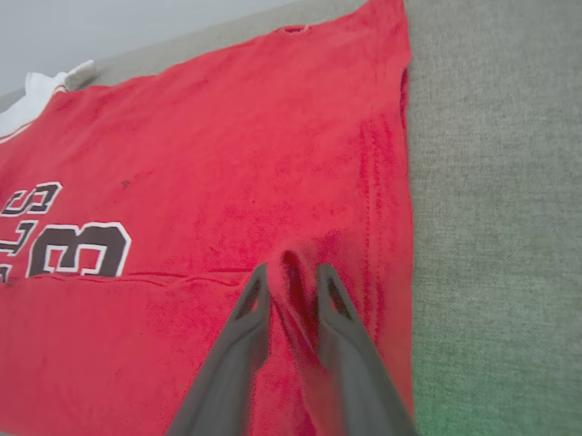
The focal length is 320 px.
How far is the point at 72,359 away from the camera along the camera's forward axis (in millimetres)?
145

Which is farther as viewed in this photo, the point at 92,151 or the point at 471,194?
the point at 92,151

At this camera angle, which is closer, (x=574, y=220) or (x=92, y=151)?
(x=574, y=220)

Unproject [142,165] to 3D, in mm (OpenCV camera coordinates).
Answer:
(-87, -31, 189)

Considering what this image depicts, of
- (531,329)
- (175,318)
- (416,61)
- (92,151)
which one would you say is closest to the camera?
(531,329)

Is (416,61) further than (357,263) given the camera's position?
Yes

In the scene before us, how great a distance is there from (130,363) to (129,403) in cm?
1.5

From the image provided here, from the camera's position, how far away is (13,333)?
0.543ft

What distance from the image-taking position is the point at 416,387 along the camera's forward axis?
112 millimetres

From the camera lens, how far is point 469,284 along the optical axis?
118 millimetres

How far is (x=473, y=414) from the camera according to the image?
0.104 m

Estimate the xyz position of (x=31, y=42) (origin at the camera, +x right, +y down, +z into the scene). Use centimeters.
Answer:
(-45.8, -31.1, 54.9)

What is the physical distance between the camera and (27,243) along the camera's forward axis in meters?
0.198

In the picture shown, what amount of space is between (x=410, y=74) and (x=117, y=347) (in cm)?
19.2

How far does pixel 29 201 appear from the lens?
219 millimetres

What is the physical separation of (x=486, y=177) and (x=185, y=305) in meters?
0.134

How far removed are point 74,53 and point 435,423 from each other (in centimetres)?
72.4

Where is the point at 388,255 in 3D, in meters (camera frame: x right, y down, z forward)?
(0.035, 0.014, 0.118)

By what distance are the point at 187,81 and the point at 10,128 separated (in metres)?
0.218

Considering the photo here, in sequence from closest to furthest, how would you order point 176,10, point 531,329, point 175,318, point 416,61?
point 531,329 → point 175,318 → point 416,61 → point 176,10

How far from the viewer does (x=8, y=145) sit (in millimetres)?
268

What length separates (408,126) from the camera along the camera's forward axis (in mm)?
152

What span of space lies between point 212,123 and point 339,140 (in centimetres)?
8.0
